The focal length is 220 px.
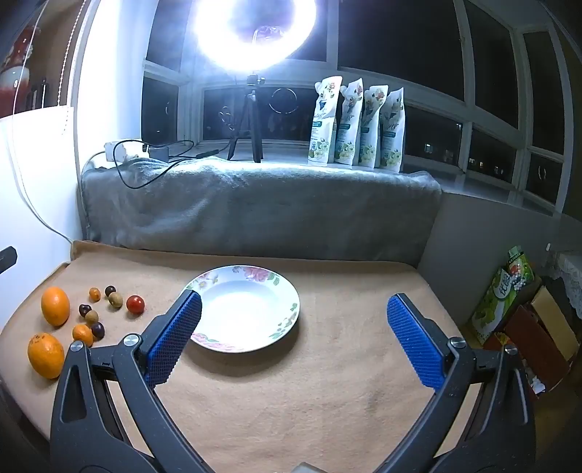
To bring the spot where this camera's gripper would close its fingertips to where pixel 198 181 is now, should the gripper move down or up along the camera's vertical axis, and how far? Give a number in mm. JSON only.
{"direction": "up", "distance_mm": 122}

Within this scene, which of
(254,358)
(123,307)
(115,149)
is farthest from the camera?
(115,149)

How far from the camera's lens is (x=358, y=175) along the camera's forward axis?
378 mm

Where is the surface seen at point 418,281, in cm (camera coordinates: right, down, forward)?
(25.3, 10.3, 39.3)

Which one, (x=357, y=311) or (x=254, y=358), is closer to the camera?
(x=254, y=358)

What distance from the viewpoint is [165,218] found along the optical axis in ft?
1.26

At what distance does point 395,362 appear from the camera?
236 mm

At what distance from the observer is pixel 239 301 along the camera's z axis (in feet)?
1.10

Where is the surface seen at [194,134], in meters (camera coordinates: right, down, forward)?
(-0.516, -0.500, 1.025)

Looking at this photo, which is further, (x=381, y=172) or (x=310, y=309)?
(x=381, y=172)

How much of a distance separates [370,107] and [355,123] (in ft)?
0.25

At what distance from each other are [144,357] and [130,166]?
46.2cm

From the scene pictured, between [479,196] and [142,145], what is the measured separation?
79.7 centimetres

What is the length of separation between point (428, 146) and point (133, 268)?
1.41 meters

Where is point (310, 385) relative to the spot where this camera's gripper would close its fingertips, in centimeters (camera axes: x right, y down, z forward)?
(2.0, 14.5, 8.5)

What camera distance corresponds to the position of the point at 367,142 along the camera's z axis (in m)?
0.52

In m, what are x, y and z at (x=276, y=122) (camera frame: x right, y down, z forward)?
(-0.084, -0.564, 1.087)

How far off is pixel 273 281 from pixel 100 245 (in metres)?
0.46

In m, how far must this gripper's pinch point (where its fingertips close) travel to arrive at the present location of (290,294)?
0.21

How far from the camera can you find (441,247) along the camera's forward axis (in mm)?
424

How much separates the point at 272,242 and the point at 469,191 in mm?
501

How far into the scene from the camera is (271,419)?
171mm

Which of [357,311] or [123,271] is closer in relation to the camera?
[357,311]

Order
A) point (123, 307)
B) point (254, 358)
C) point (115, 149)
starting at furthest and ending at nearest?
1. point (115, 149)
2. point (123, 307)
3. point (254, 358)

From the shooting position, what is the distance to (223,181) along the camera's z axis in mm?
367

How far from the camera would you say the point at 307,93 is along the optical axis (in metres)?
1.00

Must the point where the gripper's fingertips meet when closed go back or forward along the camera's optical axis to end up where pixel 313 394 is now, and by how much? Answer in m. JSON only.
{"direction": "forward", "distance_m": 0.074}
